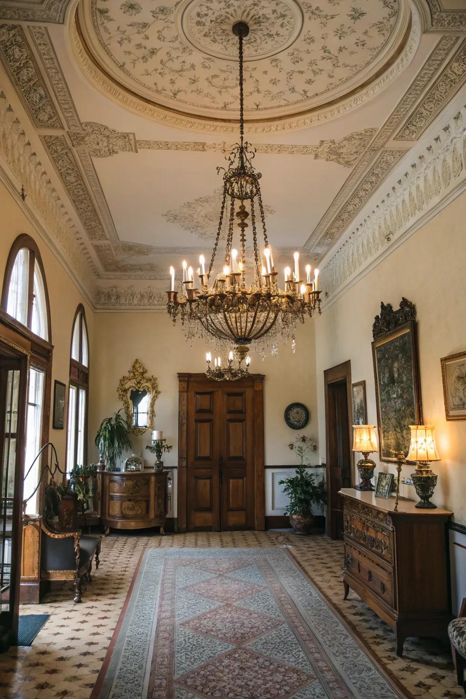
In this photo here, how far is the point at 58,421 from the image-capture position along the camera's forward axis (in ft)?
22.0

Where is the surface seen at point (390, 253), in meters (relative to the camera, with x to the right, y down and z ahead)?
(1.79, -1.09, 6.04)

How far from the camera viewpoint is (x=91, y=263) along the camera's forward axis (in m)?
8.69

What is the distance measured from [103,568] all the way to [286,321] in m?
4.22

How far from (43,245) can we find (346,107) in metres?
3.52

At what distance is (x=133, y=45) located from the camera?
4.02 m

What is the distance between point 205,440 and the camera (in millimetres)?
9531

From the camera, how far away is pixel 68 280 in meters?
7.37

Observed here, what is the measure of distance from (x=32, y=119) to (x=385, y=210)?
3.86 metres

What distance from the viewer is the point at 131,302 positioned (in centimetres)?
980

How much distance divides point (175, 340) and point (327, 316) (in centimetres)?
284

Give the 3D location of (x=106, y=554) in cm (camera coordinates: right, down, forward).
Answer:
(-177, 286, 742)

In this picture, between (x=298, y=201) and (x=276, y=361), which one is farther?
(x=276, y=361)

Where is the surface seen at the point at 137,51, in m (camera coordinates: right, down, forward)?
(-0.74, -2.29, 4.08)

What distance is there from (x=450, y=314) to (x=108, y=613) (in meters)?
4.14

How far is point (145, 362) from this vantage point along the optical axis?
382 inches

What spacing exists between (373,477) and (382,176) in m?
3.47

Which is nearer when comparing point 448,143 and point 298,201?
point 448,143

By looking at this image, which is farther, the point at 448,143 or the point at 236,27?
the point at 448,143

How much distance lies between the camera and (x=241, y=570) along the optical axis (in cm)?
657

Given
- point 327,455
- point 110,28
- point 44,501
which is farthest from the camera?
point 327,455

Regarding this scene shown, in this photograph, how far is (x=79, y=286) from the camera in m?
8.13

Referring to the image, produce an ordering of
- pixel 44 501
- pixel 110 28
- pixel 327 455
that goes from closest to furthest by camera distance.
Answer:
pixel 110 28, pixel 44 501, pixel 327 455
